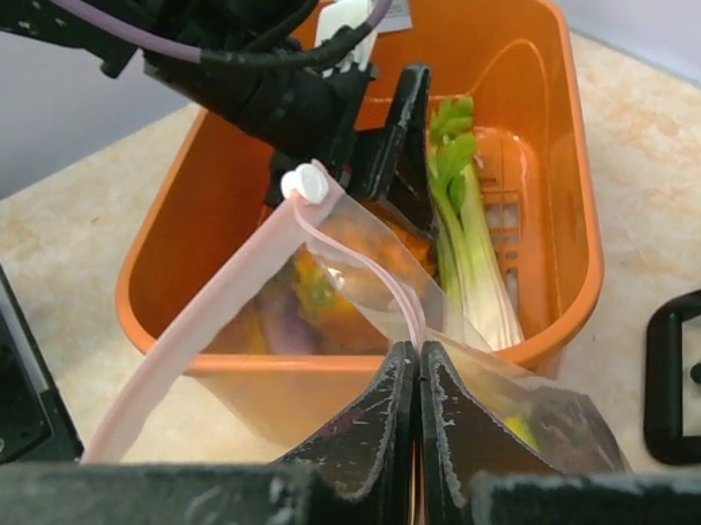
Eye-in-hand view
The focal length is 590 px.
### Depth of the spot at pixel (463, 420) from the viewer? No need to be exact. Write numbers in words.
Nine centimetres.

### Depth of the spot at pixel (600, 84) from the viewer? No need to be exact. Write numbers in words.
Sixty-five centimetres.

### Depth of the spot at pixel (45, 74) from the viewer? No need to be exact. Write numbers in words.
Seventy-four centimetres.

